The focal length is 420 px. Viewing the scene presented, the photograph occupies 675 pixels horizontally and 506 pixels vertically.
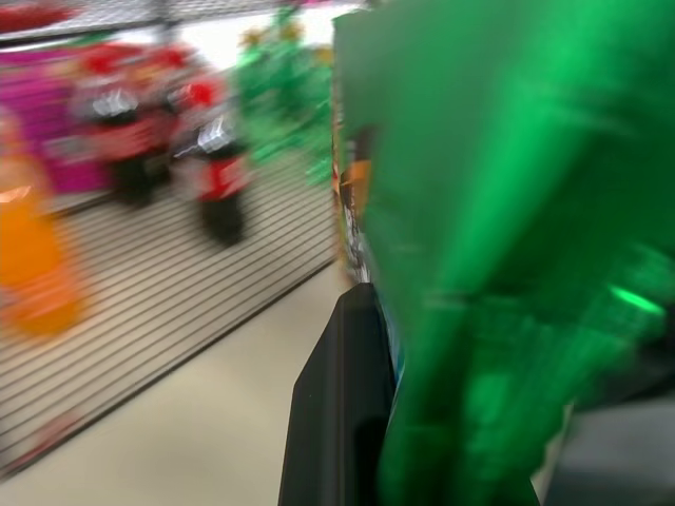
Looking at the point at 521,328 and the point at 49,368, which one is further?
the point at 49,368

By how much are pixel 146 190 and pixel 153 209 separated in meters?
0.026

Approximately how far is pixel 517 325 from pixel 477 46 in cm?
4.7

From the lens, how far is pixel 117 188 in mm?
434

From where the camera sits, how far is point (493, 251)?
0.058m

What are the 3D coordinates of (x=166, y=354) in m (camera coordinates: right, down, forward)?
(-0.127, 0.075, 0.309)

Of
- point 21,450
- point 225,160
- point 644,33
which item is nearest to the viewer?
point 644,33

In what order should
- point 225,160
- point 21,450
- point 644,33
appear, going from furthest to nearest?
1. point 225,160
2. point 21,450
3. point 644,33

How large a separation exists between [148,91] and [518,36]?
431mm

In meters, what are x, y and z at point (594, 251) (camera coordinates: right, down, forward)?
(0.036, 0.000, 0.057)

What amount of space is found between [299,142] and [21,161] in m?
0.355

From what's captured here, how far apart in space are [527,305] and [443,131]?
0.114 feet

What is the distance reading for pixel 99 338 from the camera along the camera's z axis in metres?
0.320

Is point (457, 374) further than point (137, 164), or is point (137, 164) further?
point (137, 164)

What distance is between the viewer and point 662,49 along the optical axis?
0.151 feet

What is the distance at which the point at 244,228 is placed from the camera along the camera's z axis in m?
0.405

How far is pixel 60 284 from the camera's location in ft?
0.969

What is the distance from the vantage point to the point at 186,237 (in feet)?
1.371

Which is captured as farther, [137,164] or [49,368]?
[137,164]

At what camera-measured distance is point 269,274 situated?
380mm

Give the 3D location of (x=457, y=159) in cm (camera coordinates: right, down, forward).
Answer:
(2.0, -1.6, 6.9)

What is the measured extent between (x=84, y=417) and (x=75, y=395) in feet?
0.072

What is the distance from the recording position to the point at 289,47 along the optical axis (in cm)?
50.5
